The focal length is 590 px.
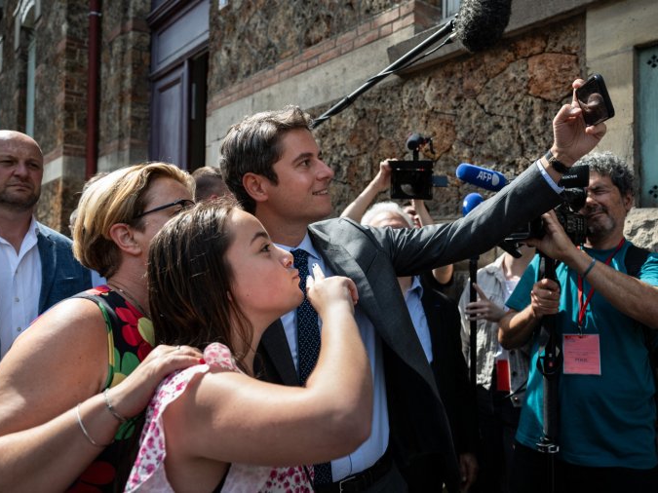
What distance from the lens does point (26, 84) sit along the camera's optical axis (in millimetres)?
11033

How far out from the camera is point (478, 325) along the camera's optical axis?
320 centimetres

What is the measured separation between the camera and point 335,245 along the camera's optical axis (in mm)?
1973

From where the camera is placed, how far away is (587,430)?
2232 mm

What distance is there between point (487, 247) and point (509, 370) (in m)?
1.23

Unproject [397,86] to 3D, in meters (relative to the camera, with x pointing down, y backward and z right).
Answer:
(-1.12, -4.12, 0.48)

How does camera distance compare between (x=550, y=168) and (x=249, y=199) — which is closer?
(x=550, y=168)

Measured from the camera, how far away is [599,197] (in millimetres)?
2376

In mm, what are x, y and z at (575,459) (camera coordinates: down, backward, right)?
(810, -2230, 938)

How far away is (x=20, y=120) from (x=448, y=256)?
36.1 feet

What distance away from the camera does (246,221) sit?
4.36 feet

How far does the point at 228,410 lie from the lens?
1.03m

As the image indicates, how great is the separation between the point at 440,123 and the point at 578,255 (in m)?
1.86

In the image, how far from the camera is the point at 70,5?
870 cm

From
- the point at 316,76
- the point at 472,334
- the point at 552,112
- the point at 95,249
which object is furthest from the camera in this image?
the point at 316,76

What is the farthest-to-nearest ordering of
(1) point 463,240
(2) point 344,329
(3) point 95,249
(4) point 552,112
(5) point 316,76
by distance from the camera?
1. (5) point 316,76
2. (4) point 552,112
3. (1) point 463,240
4. (3) point 95,249
5. (2) point 344,329

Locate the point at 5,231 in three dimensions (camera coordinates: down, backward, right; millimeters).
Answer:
(-72, -2836, -1532)

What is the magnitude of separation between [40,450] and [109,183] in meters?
0.75

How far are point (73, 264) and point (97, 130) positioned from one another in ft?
21.0

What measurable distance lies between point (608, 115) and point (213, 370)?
4.25ft

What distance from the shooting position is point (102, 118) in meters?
8.60

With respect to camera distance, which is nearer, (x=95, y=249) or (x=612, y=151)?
(x=95, y=249)
